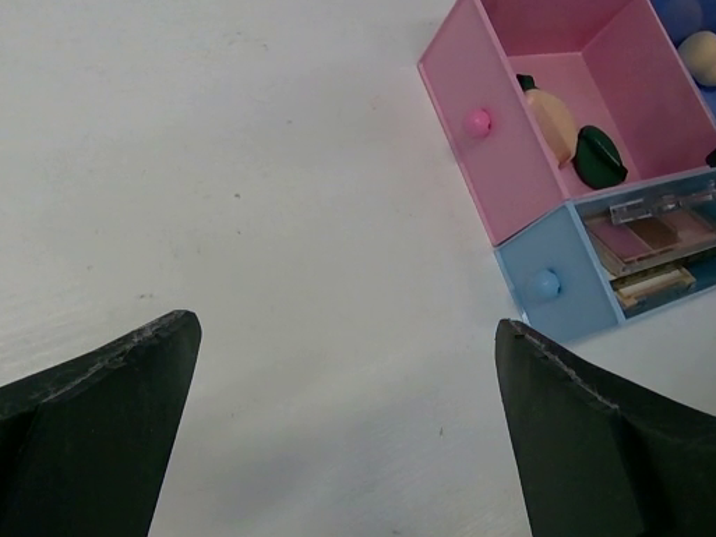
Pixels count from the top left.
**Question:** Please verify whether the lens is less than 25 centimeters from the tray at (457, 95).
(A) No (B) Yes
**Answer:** A

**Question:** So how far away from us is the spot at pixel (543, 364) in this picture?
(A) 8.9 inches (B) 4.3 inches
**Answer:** B

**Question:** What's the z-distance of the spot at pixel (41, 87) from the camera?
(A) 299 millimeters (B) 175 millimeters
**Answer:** A

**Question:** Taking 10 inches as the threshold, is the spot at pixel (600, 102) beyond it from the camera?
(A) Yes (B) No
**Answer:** A

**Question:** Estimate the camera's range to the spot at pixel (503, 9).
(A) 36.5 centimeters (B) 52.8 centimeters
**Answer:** A

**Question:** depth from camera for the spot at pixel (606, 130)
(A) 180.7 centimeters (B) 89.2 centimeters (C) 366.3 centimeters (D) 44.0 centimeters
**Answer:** D

